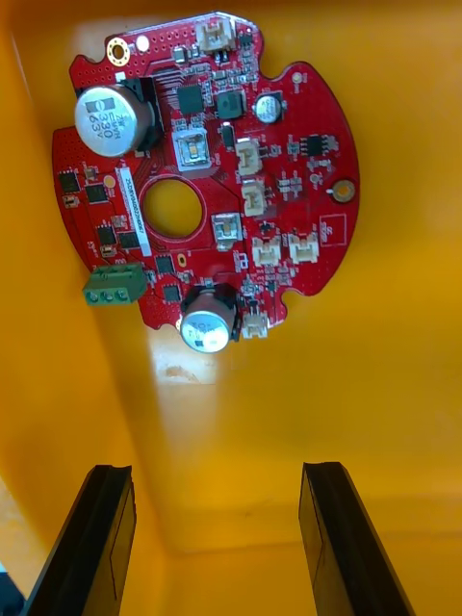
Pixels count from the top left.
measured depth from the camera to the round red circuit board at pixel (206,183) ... 11.0 cm
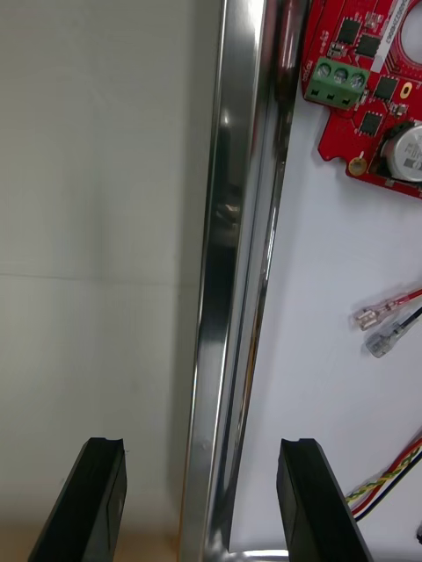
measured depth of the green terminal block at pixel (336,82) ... 9.9 cm
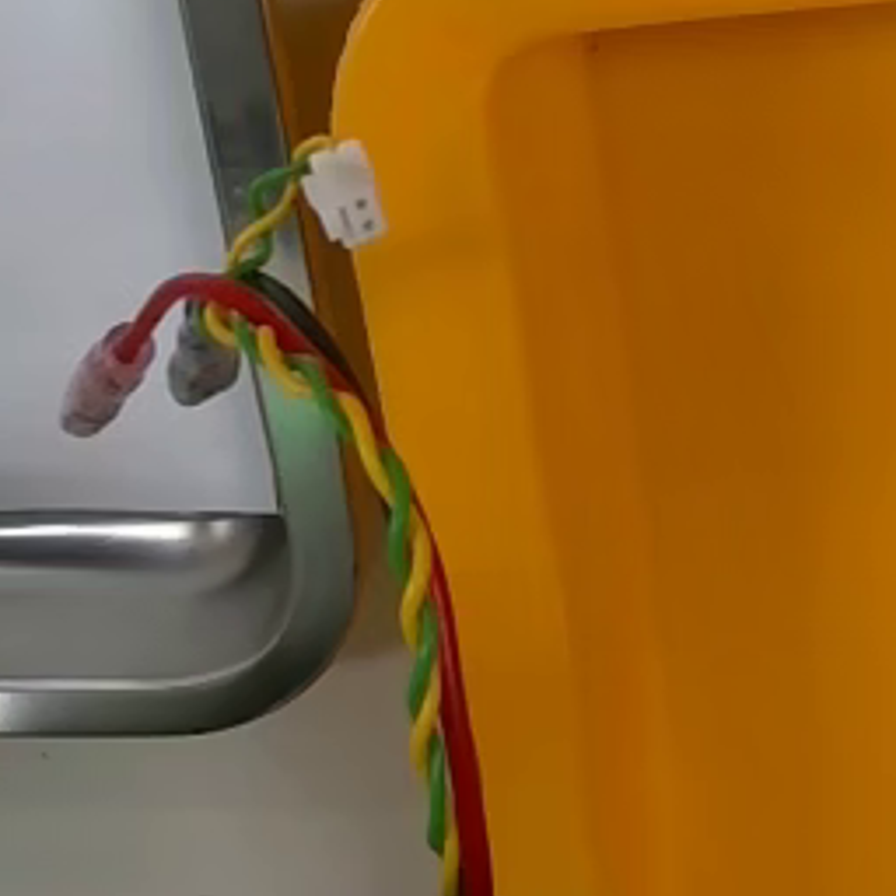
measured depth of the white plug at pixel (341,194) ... 13.9 cm
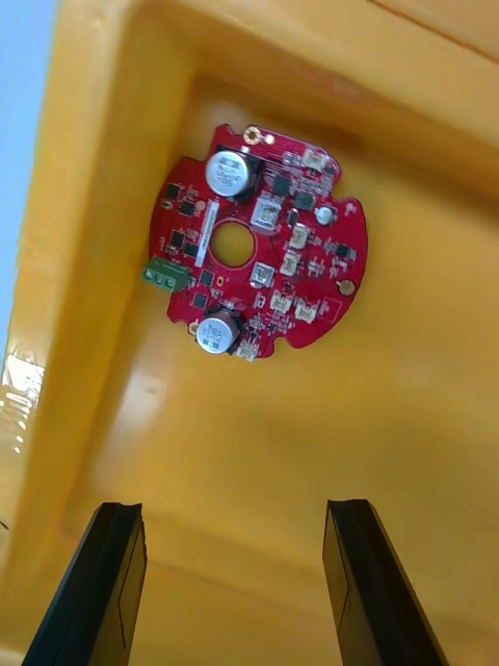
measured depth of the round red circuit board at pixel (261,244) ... 16.7 cm
